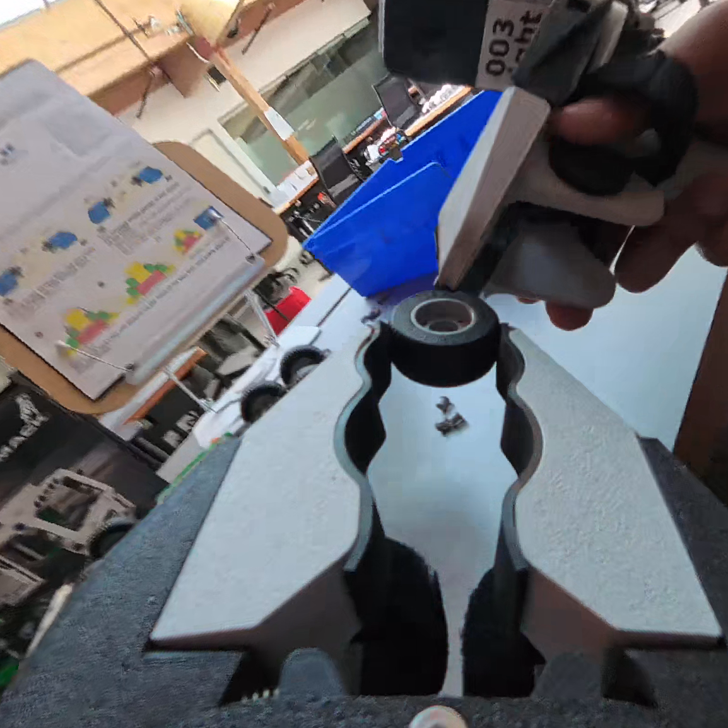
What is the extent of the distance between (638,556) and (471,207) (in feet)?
0.333

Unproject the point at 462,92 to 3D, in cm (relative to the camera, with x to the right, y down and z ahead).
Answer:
(63.9, -165.9, 314.4)

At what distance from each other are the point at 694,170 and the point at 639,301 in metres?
0.115

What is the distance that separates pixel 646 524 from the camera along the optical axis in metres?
0.070

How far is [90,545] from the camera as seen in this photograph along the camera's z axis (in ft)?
1.022

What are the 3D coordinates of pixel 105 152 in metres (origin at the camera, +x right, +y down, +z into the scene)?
(-0.324, -0.271, 0.743)

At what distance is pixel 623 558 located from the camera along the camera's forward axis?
66 millimetres

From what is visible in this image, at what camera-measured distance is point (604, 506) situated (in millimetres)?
74

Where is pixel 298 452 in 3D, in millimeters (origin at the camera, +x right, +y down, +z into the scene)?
(-11, 16, 94)

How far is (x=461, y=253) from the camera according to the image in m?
0.137

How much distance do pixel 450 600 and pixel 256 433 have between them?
0.158m

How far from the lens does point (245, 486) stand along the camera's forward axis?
88mm

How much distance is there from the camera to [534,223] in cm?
19.1

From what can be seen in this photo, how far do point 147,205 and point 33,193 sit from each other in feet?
0.438

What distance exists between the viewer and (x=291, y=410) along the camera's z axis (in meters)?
0.105

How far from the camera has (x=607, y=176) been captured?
5.72 inches
